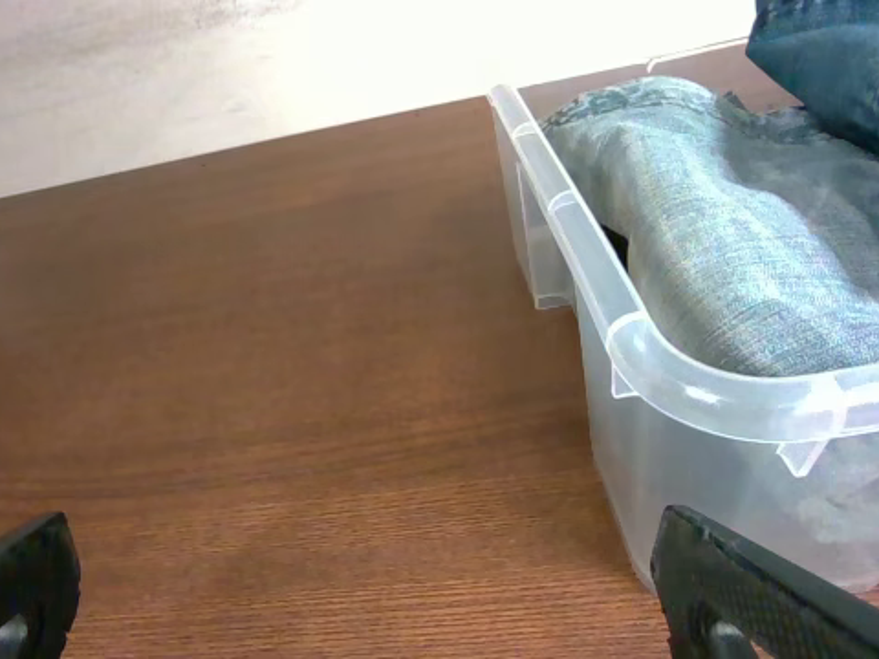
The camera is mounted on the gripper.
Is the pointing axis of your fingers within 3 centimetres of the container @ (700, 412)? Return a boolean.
false
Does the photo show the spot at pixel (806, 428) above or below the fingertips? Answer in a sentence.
In the photo, the spot at pixel (806, 428) is above the fingertips.
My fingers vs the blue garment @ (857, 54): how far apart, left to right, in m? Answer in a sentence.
To line the gripper up with the blue garment @ (857, 54), it needs to move 0.178 metres right.
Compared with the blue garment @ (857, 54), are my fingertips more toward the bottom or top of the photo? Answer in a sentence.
The fingertips are closer to the bottom edge than the blue garment @ (857, 54).
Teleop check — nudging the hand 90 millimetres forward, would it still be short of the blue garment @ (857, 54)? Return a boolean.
true
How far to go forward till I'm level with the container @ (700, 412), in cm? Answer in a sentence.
Along where the gripper points, the separation between its tips and the container @ (700, 412) is 3.0 centimetres.
